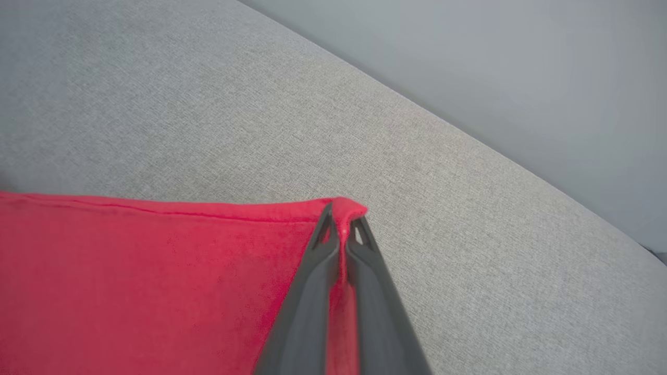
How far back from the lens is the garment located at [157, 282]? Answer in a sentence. The camera sees the garment located at [157, 282] at a depth of 0.162 meters.
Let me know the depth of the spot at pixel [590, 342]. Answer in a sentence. From the viewpoint of this photo, the spot at pixel [590, 342] is 0.205 meters away.
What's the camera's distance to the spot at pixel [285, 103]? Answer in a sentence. The range from the camera to the spot at pixel [285, 103] is 0.244 meters.
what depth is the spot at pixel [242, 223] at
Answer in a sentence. The spot at pixel [242, 223] is at a depth of 0.185 meters.
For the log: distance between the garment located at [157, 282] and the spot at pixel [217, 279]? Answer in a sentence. Between the garment located at [157, 282] and the spot at pixel [217, 279], the distance is 0.038 meters.
